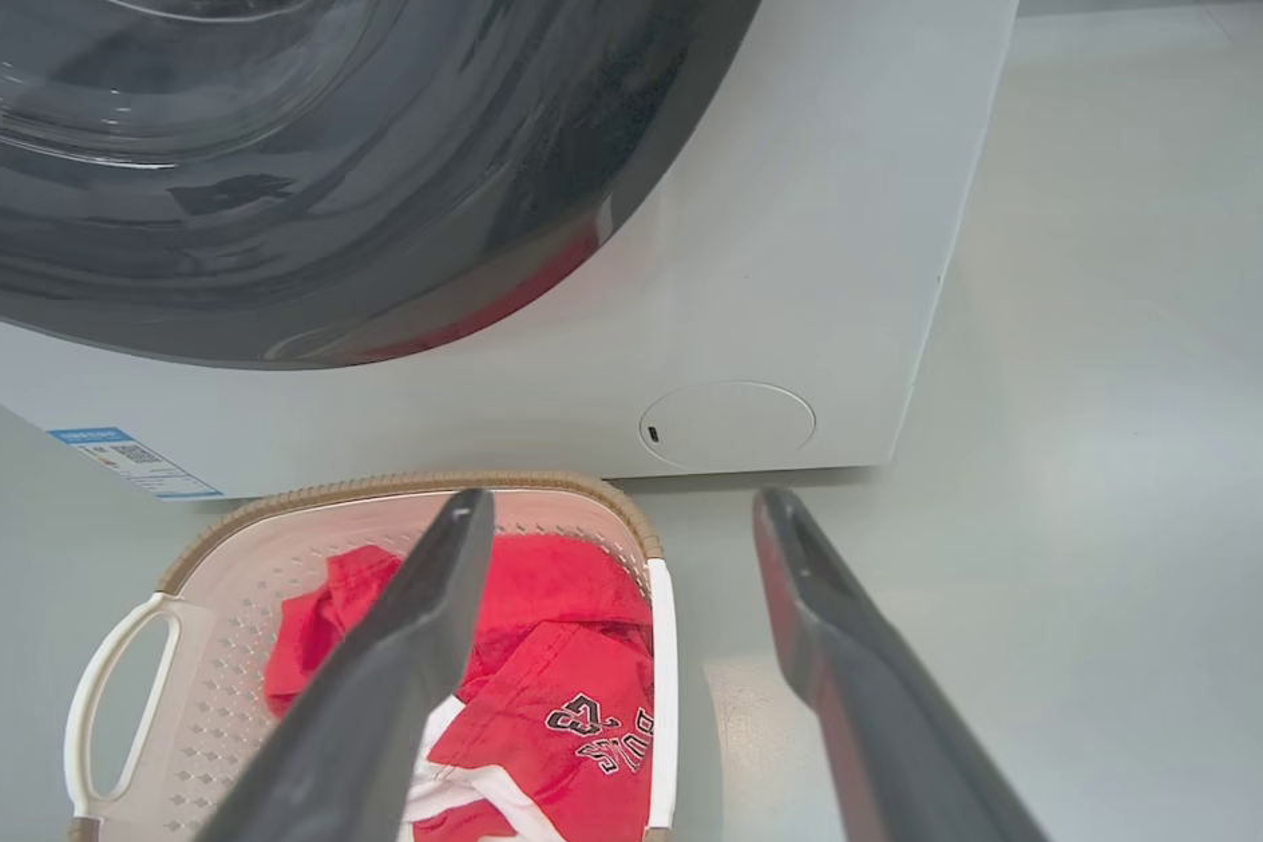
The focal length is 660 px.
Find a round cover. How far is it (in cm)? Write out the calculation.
Position in the image: (728, 422)
Edges: (640, 427), (815, 427)
Size in the image = 815 - 640 = 175 px
Physical size: about 11.7 cm
Depth = focal length * physical size / size in the image = 660 * 11.7 / 175 = 44.1 cm
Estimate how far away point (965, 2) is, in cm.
22.5
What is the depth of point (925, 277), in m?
0.33
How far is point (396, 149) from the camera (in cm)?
25.4
